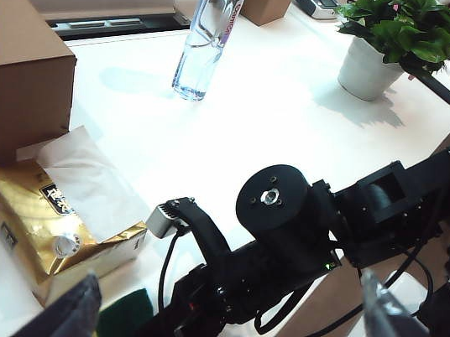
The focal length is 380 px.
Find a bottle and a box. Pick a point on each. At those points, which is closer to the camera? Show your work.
Bottle: pixel (205, 31), depth ≈ 58.6 cm
Box: pixel (26, 68), depth ≈ 33.0 cm
Depths: 33.0 < 58.6
Answer: box
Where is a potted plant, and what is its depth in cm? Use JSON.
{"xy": [395, 34], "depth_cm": 78.1}
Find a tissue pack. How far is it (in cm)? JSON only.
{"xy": [50, 220], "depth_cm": 35.2}
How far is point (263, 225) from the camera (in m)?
0.29
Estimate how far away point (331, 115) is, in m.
0.83
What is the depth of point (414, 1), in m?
0.83
